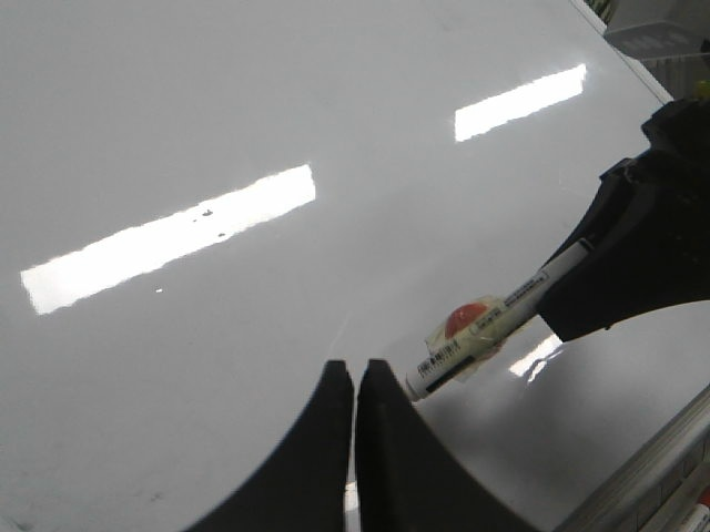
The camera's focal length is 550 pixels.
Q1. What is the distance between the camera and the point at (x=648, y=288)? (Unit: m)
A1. 0.23 metres

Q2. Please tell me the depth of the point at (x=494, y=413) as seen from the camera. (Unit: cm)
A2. 32 centimetres

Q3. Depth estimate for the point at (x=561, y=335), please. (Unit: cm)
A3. 25 centimetres

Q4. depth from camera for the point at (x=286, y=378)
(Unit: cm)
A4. 29 centimetres

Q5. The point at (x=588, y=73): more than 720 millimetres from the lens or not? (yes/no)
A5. no

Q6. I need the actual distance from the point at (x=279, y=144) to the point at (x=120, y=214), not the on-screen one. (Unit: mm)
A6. 109 millimetres

